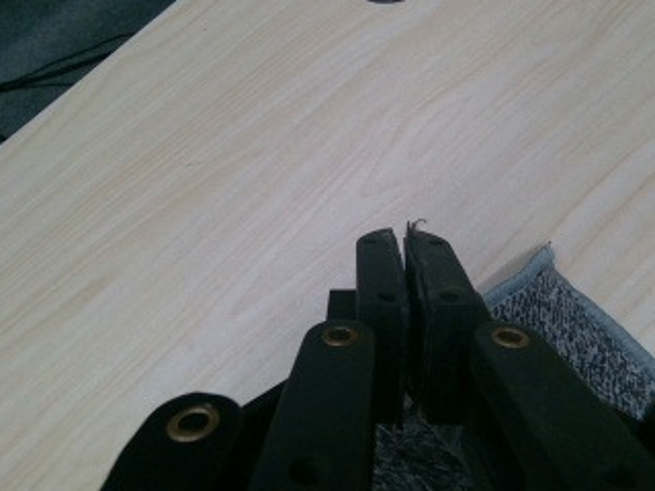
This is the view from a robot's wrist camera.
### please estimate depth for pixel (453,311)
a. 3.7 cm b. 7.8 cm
b

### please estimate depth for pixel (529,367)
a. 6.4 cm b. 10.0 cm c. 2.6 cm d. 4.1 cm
a

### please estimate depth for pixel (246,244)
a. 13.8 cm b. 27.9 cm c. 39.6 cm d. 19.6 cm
d

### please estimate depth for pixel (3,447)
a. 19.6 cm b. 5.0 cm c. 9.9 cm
a

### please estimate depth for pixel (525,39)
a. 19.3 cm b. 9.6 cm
a

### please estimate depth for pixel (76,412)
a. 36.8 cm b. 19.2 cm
b

